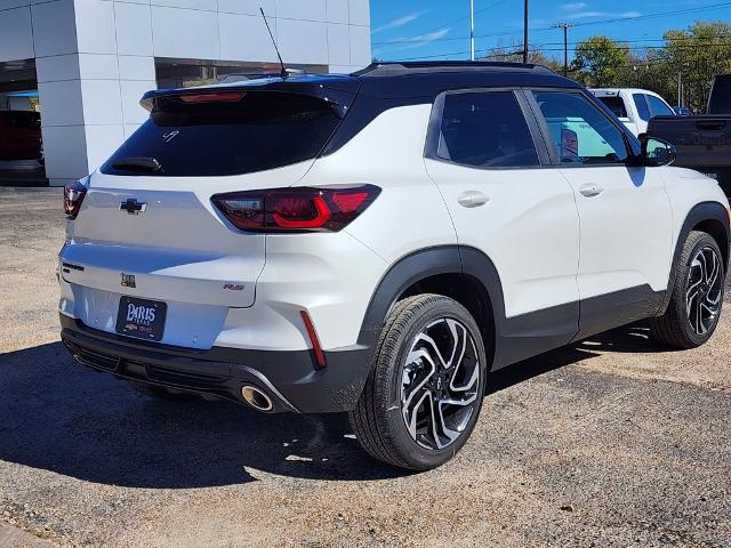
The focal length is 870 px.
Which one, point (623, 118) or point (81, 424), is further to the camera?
point (623, 118)

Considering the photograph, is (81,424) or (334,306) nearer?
(334,306)

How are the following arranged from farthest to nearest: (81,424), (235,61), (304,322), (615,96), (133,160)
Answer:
(235,61)
(615,96)
(81,424)
(133,160)
(304,322)

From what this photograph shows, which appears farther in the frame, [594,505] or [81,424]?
[81,424]

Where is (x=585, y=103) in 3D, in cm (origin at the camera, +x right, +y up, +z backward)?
(130, 101, -512)

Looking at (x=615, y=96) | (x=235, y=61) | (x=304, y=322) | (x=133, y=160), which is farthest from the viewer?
(x=235, y=61)

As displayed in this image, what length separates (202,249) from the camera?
362 centimetres

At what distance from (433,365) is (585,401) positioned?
137cm

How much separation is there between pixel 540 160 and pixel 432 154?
0.87 meters

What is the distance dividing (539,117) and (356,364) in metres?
1.92

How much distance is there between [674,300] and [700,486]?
2.08m

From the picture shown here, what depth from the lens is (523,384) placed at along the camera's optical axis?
5289 mm

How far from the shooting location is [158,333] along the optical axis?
374 centimetres

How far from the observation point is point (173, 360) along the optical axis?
3648 mm

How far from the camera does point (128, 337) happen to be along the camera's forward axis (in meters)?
3.86

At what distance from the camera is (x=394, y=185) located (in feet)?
12.2

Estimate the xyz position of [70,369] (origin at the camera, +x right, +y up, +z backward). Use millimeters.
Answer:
(-2004, -647, -5902)

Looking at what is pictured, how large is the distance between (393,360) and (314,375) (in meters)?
0.38

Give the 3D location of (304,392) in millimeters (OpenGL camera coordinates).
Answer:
(-247, -478, -3518)

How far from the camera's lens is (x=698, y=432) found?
439cm

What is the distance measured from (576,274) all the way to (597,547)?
1767mm

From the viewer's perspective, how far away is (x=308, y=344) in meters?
3.46

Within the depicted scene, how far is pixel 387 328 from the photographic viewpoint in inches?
146
